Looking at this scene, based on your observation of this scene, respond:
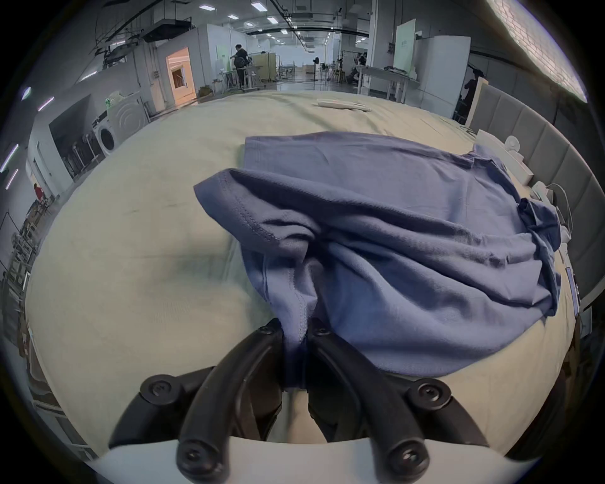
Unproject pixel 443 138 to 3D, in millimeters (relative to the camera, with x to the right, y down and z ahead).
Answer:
(383, -284, 333)

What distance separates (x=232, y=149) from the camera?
226 millimetres

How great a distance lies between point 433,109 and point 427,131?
10.059 feet

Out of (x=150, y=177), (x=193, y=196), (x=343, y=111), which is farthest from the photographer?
(x=343, y=111)

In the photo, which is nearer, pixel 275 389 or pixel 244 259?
pixel 275 389

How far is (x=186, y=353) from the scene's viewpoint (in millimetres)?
82

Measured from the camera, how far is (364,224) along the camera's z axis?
99mm

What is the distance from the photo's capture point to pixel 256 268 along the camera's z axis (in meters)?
0.108

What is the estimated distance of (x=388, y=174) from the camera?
18.7 centimetres

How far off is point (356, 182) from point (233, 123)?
30.9cm

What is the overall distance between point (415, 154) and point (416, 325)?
0.257 metres

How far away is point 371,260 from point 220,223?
9.1 centimetres

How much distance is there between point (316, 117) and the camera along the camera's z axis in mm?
312

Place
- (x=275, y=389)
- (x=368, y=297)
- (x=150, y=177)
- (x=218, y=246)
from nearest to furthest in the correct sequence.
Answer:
(x=275, y=389) → (x=368, y=297) → (x=218, y=246) → (x=150, y=177)

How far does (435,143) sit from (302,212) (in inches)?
16.47

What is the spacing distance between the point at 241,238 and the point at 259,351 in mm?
55

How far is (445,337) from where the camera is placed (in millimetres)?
73

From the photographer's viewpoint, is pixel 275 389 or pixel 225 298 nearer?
pixel 275 389

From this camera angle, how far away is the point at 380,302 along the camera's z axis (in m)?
0.089

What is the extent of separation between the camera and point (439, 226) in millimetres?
105

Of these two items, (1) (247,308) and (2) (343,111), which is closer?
(1) (247,308)

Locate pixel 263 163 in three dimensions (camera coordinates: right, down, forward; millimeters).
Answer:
(-45, -90, 187)

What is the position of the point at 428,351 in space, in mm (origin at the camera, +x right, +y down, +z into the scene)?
(74, 64, 76)
